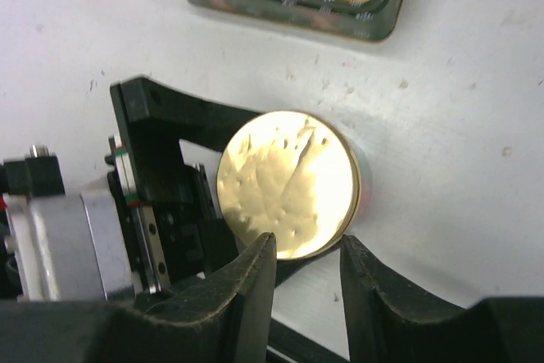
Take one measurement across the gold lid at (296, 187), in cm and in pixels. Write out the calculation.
Actual size ≈ 8.2 cm
Edges: (222, 156), (354, 212)
Apparent size = √((354 - 222)² + (212 - 156)²) = 143 px
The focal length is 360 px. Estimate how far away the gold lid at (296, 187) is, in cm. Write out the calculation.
Depth = focal length · actual size / apparent size = 360 · 8.2 / 143 = 20.6 cm
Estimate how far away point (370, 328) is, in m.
0.07
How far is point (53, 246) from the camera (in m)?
0.11
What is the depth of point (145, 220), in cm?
17.1
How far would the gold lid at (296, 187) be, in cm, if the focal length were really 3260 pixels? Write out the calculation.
Depth = focal length · actual size / apparent size = 3260 · 8.2 / 143 = 186.9 cm
